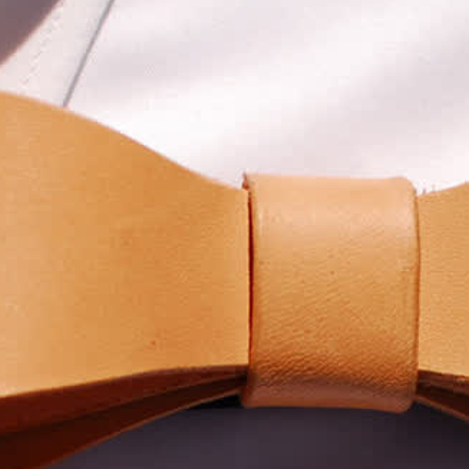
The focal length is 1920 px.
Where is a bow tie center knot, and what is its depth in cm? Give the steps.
Pixel: (333, 293)
Edges: (330, 178), (336, 408)
Span in the image = sqrt((336 - 330)**2 + (408 - 178)**2) = 230 px
True span ~ 2.9 cm
Distance = focal length * true span / span in the image = 1920 * 2.9 / 230 = 24.2 cm
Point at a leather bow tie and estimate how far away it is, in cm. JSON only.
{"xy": [301, 294], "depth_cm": 23.9}
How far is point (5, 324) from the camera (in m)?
0.23
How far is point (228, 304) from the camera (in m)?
0.24
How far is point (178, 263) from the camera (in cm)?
23.8
